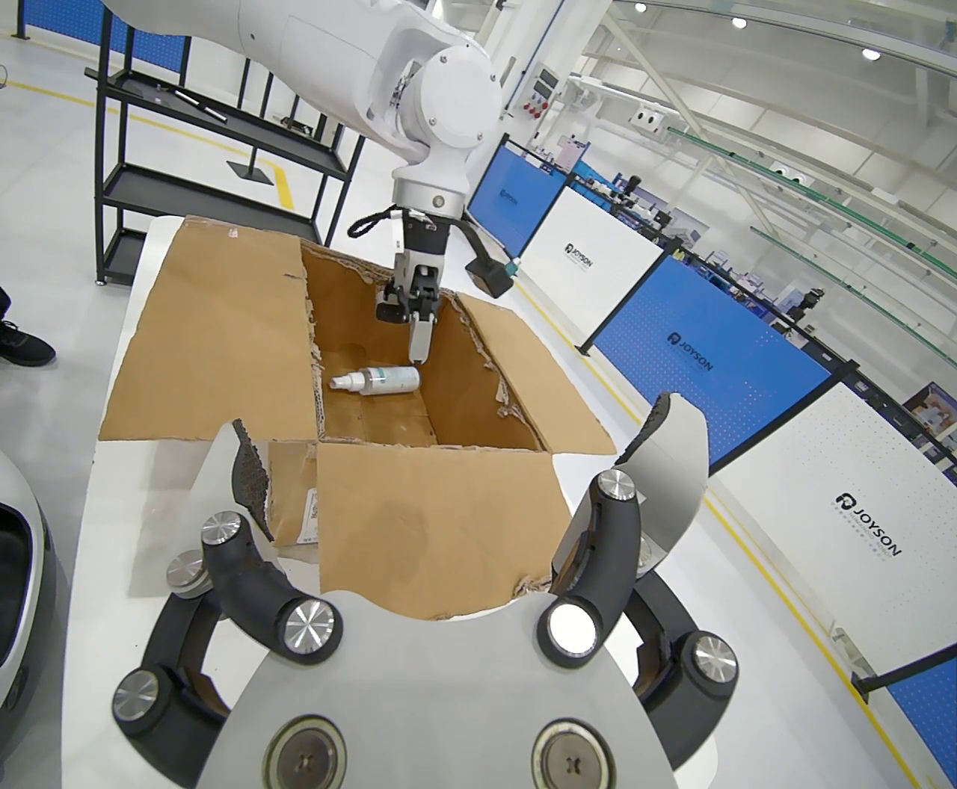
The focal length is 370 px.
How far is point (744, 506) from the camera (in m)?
2.34
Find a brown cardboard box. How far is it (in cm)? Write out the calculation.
Position in the image: (437, 486)
Edge pixels: (130, 345), (565, 504)
Size in the image = sqrt((565 - 130)**2 + (504 - 345)**2) = 463 px
Physical size ~ 36.0 cm
Distance from the camera = focal length * physical size / size in the image = 370 * 36.0 / 463 = 28.8 cm
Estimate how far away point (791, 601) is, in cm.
202.3
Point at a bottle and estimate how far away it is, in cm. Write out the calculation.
Position in the image: (370, 379)
Edge pixels: (329, 381), (419, 379)
Size in the image = sqrt((419 - 329)**2 + (381 - 379)**2) = 90 px
Physical size ~ 12.8 cm
Distance from the camera = focal length * physical size / size in the image = 370 * 12.8 / 90 = 52.6 cm
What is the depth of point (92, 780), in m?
0.20
